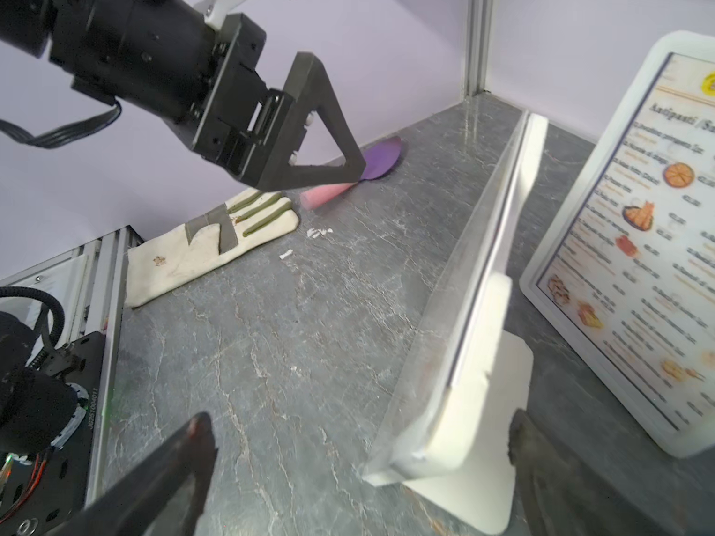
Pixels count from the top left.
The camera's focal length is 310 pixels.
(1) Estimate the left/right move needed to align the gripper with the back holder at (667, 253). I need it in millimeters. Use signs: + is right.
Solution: 204
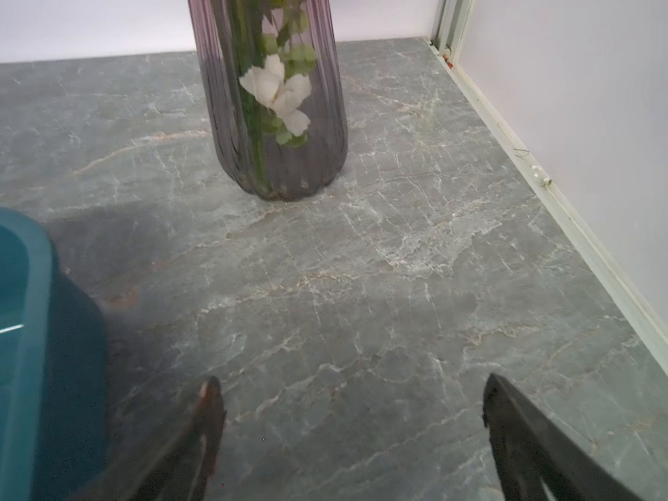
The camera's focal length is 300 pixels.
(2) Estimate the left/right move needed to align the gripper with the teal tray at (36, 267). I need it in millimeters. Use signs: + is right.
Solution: -122
